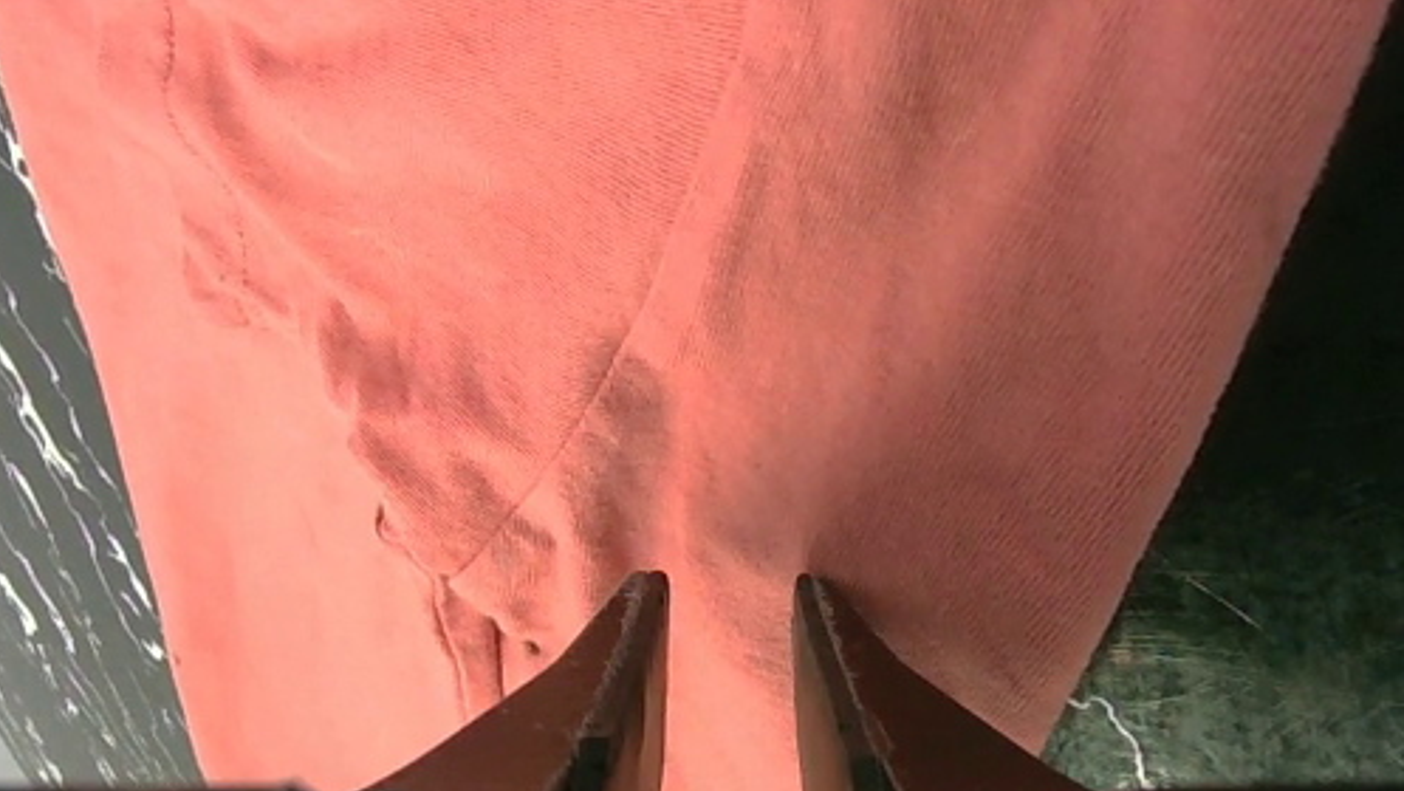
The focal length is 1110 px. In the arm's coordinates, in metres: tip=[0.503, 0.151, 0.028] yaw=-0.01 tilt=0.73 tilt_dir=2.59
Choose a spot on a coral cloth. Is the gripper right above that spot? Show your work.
Coral cloth: pixel (730, 591)
Spot straight below the gripper: (750, 575)
Offset right in the picture ~ -0.003 m
Offset up in the picture ~ -0.004 m
Picture right, in the arm's axes = (cos(yaw), sin(yaw)) = (cos(-0.01), sin(-0.01)) = (1.000, -0.010)
Picture up, in the arm's axes = (-sin(yaw), cos(yaw)) = (0.010, 1.000)
Move = offset right * picture right + offset up * picture up = -0.003 * (1.000, -0.010) + (-0.004) * (0.010, 1.000) = (-0.003, -0.004) m
Target = tip + move = (0.503, 0.151) + (-0.003, -0.004) = (0.500, 0.147) m
Length of the move = sqrt((-0.003)**2 + (-0.004)**2) = 0.005 m
Lined up (within 0.02 m)? 0.005 < 0.02, so yes
